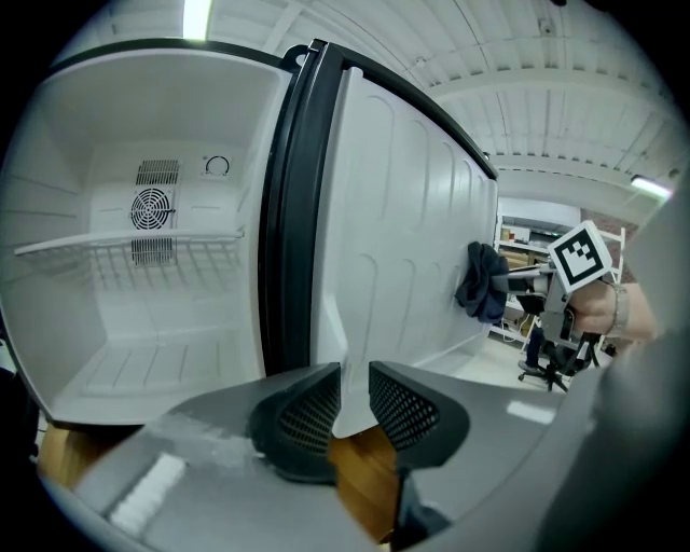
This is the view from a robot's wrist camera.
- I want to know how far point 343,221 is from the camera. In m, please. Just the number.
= 0.138
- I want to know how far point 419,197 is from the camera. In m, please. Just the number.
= 0.174
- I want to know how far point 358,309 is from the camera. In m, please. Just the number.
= 0.172
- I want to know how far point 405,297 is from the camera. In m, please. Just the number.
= 0.201
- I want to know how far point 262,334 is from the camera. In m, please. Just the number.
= 0.164
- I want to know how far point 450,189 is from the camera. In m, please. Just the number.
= 0.195
